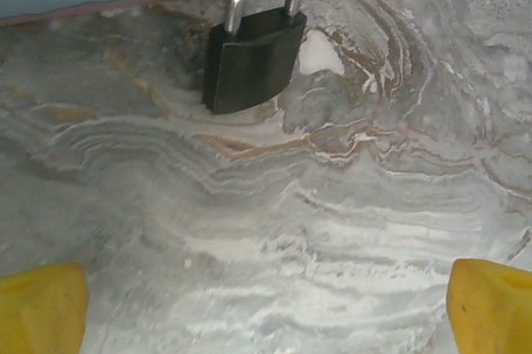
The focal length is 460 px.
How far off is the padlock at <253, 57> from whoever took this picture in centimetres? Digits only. 13.3
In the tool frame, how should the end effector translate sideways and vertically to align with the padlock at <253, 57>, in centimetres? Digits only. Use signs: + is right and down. (-0.4, -2.9)
